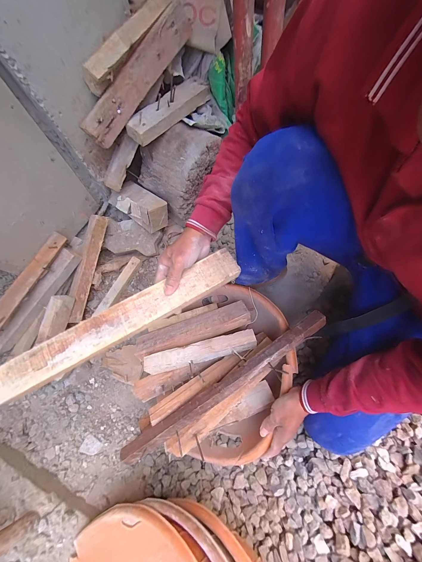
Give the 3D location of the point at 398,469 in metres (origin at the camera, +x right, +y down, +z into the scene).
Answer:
(0.404, 0.408, 0.466)

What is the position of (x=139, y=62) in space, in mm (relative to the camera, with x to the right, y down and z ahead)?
(-156, -479, 475)

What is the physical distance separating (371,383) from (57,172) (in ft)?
2.59

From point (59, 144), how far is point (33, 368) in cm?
50.1

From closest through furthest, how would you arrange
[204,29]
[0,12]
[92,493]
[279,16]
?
[0,12] < [279,16] < [204,29] < [92,493]

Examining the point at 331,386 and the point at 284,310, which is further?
the point at 284,310

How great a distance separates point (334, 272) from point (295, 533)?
2.180 ft

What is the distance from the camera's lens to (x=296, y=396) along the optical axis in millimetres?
434

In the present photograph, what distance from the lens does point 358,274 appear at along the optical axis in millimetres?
391

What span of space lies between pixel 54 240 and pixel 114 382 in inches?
17.49

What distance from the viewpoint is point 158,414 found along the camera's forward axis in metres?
0.49

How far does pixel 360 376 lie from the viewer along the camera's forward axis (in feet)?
1.20

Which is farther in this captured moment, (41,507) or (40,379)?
(41,507)

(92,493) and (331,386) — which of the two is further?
(92,493)

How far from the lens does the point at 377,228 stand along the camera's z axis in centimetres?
25.5

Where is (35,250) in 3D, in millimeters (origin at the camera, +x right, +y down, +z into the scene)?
(-475, -82, 583)

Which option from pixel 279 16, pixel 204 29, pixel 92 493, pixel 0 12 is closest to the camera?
pixel 0 12

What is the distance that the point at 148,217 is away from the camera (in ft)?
2.05

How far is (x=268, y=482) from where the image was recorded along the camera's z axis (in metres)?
0.53

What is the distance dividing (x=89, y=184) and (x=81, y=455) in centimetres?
79.2

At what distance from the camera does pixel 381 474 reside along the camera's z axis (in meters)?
0.47

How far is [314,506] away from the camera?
49.5 cm

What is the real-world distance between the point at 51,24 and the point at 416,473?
3.597ft
